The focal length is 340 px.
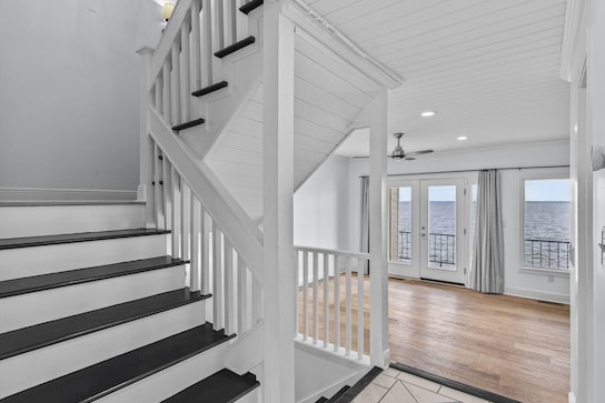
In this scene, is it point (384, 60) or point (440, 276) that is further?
point (440, 276)

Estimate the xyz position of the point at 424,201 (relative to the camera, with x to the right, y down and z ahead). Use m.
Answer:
(2.32, -0.01, 6.55)

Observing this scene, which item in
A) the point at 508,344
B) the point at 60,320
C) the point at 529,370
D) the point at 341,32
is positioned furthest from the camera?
the point at 508,344

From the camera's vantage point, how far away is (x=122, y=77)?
3158 millimetres

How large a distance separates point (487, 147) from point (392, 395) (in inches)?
193

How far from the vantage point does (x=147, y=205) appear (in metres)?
2.44

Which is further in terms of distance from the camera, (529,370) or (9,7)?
(529,370)

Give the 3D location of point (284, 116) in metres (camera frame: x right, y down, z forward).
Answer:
(-0.09, -0.41, 1.63)

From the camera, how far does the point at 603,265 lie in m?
0.92

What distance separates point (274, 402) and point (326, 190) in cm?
530

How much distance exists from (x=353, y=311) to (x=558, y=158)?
12.7 ft

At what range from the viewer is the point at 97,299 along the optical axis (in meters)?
1.68

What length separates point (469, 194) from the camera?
6.08m

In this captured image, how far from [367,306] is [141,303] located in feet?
11.9

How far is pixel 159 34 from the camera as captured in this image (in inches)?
135

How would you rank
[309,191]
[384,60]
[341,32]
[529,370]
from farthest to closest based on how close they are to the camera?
[309,191] → [529,370] → [384,60] → [341,32]

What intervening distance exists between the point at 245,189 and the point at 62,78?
5.90 feet

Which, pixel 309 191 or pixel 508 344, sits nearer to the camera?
pixel 508 344

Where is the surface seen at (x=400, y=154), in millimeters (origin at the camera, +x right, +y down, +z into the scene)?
(1228, -588, 4277)

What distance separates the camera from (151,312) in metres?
1.69

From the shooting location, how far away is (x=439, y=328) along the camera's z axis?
13.5 ft

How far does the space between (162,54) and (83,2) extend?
134cm

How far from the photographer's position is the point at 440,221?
253 inches
